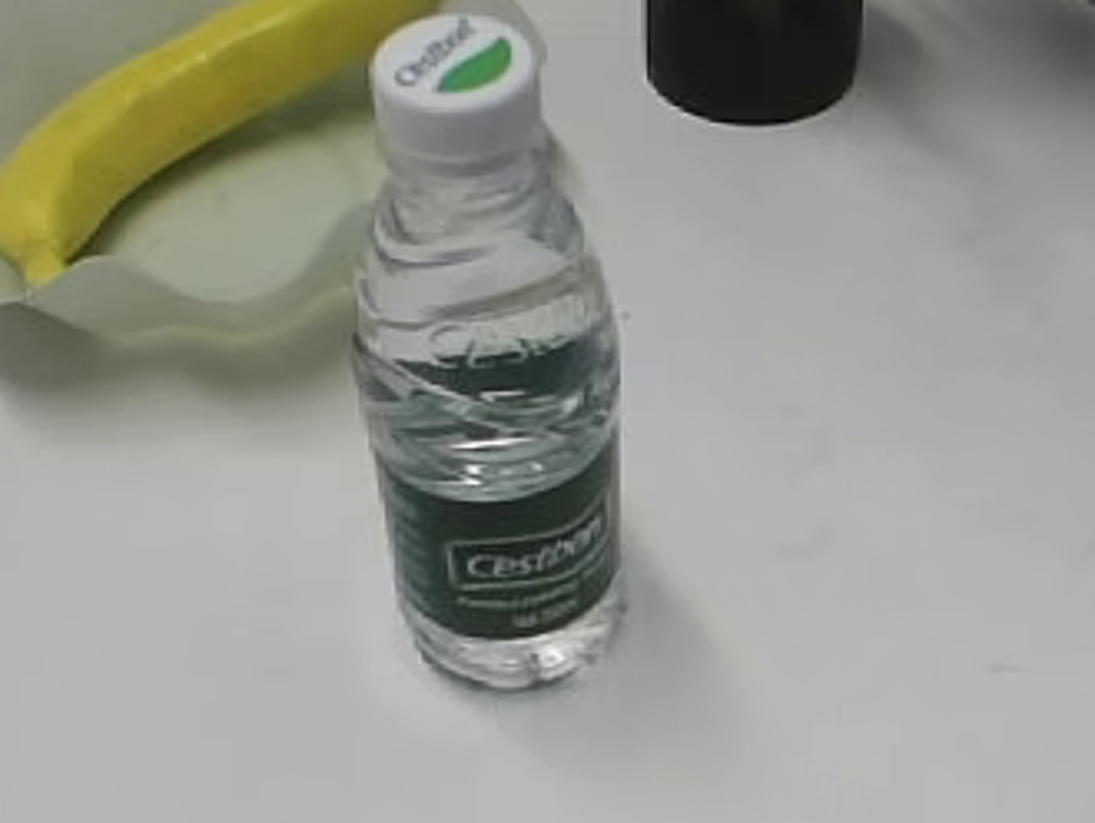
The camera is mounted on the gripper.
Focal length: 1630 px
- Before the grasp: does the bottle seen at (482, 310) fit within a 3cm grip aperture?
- no
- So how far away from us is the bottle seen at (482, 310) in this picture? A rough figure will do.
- about 32cm
